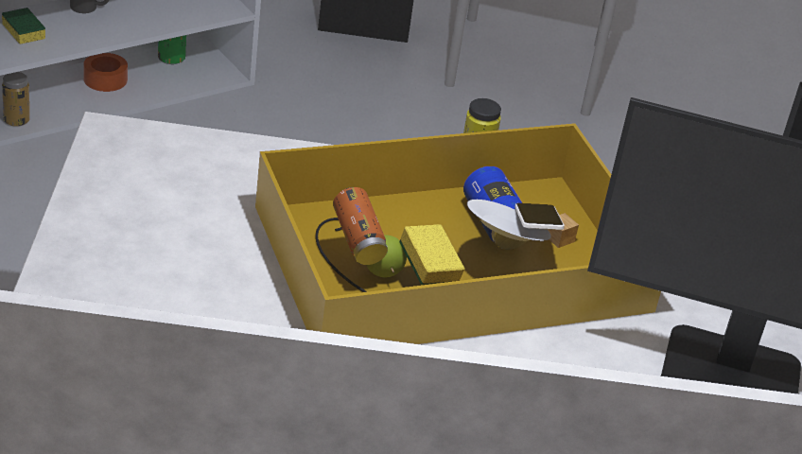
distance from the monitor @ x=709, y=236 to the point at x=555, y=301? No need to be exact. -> About 0.3 m, straight-line.
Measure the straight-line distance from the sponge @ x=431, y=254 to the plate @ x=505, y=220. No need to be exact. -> Straight line: 0.2 m.
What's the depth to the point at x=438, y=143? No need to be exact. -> Around 2.8 m.
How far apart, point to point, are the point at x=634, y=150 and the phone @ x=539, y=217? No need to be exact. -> My estimate is 0.3 m.
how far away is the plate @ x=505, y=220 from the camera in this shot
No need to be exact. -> I'd estimate 2.7 m.
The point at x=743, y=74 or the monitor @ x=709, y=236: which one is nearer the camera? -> Looks like the monitor @ x=709, y=236.
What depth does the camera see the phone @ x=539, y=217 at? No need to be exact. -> 2.7 m or so.
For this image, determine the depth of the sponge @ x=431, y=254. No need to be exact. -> I'd say 2.6 m.
